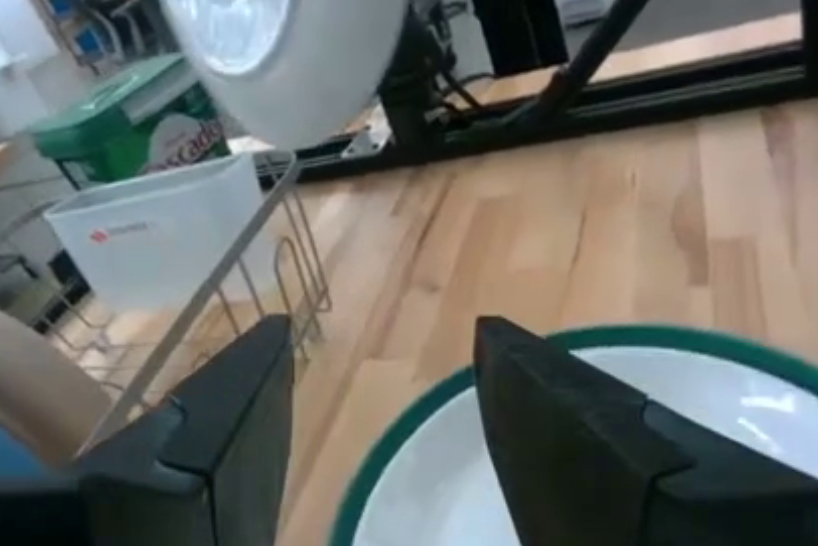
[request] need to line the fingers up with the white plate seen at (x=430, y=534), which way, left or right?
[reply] Right, that's it.
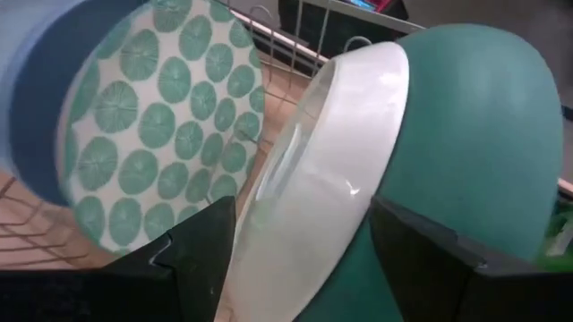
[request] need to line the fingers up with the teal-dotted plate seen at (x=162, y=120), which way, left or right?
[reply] Left, that's it.
